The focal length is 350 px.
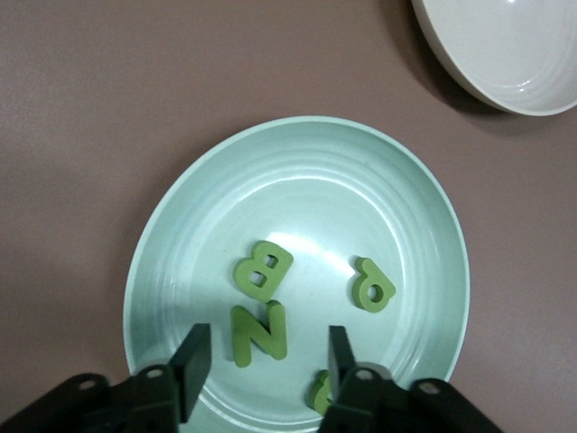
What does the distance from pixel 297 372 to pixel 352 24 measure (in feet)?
0.704

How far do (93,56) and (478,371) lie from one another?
12.51 inches

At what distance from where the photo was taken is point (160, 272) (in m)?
0.167

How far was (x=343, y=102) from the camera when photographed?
0.713 feet

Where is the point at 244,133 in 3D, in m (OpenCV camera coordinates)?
(-0.022, -0.041, 0.165)

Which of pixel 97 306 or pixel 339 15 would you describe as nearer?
pixel 97 306

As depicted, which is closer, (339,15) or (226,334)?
(226,334)

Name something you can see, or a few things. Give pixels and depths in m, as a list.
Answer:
- green Q-shaped letter (371, 285): 0.214 m

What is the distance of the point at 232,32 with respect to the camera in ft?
0.633

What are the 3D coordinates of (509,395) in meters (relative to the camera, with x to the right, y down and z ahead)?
(0.170, 0.137, 0.270)

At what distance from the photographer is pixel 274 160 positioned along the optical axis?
187 millimetres

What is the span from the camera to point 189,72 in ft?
0.609

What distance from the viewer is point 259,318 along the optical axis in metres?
0.192

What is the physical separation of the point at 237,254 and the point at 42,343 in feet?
0.329

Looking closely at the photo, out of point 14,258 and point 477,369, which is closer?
point 14,258

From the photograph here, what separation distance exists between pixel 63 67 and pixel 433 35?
0.678 ft

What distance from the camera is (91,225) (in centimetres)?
17.0

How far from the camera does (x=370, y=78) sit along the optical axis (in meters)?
0.224
